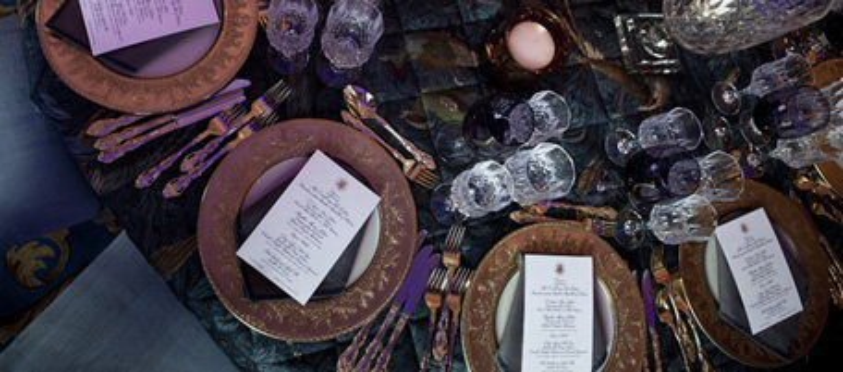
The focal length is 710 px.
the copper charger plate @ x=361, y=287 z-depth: 1000mm
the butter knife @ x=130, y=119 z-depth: 962mm
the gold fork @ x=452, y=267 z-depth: 1064mm
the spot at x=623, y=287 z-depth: 1110mm
